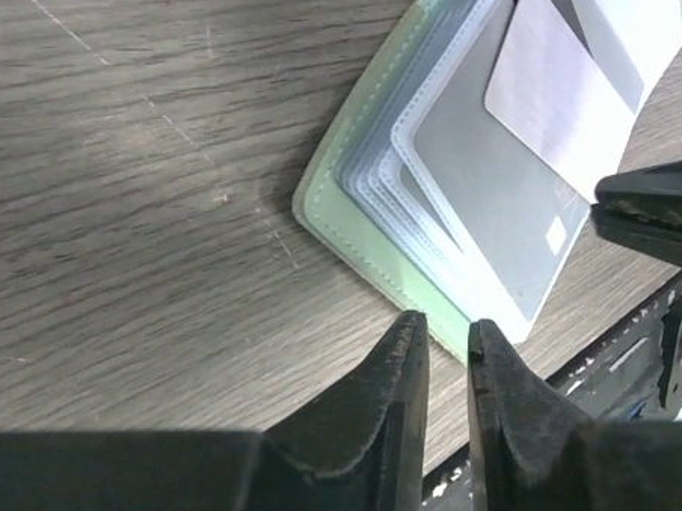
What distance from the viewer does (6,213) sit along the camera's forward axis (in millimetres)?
112

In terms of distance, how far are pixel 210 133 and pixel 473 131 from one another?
0.198ft

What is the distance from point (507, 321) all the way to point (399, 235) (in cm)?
5.8

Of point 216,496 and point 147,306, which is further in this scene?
point 147,306

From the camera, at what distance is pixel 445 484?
0.749ft

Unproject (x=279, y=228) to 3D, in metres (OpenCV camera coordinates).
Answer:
(-0.013, -0.006, 0.147)

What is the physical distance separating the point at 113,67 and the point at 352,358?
0.308 feet

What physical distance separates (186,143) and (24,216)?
2.9 centimetres

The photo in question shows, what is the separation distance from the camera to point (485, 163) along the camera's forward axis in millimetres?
158

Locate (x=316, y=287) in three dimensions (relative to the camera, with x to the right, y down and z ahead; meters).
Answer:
(-0.005, 0.008, 0.160)

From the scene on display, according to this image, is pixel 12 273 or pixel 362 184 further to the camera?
pixel 362 184

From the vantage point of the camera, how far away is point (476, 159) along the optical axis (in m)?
0.156

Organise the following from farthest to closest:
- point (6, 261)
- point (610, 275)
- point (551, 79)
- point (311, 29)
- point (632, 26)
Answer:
1. point (610, 275)
2. point (632, 26)
3. point (551, 79)
4. point (311, 29)
5. point (6, 261)

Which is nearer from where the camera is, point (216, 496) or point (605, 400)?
point (216, 496)

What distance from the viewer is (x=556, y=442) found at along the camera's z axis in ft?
0.240

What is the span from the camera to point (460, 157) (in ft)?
0.498

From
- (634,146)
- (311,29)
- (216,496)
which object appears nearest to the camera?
(216,496)

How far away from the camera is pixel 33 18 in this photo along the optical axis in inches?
4.17

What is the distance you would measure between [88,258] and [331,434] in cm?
6.4

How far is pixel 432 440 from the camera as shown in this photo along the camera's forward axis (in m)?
0.215

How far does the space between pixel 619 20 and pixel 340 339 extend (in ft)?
0.415

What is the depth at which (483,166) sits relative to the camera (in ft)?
0.521

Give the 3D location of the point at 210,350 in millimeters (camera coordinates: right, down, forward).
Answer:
(-27, 20, 146)
